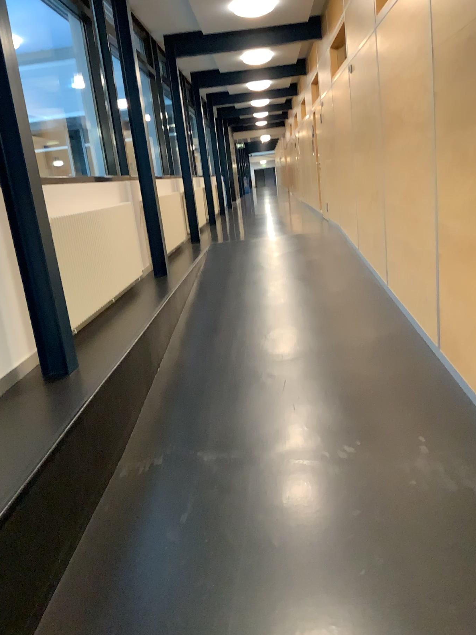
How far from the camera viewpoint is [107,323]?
4.18 metres

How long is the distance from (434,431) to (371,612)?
1.35 metres

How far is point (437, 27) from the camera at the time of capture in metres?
3.13

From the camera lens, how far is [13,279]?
10.2 ft

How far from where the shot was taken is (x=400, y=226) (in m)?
4.51

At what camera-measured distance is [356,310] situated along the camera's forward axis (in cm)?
493

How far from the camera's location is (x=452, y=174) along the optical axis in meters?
3.18

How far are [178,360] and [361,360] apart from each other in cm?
140

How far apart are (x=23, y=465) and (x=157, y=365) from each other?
2020mm

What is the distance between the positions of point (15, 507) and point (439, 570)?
151cm

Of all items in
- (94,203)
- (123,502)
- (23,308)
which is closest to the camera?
(123,502)

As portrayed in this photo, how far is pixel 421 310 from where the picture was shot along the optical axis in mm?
4225

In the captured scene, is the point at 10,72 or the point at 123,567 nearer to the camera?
the point at 123,567

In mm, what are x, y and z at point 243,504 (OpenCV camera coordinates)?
(25, 853, 2541)

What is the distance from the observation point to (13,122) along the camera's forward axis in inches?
112

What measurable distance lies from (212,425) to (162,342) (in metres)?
1.23

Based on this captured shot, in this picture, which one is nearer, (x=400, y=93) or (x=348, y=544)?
(x=348, y=544)

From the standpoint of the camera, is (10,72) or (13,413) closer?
(13,413)

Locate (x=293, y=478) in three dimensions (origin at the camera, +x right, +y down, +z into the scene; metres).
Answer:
(0.27, 0.78, 2.70)

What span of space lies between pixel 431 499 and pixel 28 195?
8.04 ft

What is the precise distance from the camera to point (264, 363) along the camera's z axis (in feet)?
13.5

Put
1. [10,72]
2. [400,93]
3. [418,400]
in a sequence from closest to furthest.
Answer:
1. [10,72]
2. [418,400]
3. [400,93]

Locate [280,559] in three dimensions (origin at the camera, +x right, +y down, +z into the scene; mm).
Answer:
(162, 932, 2145)
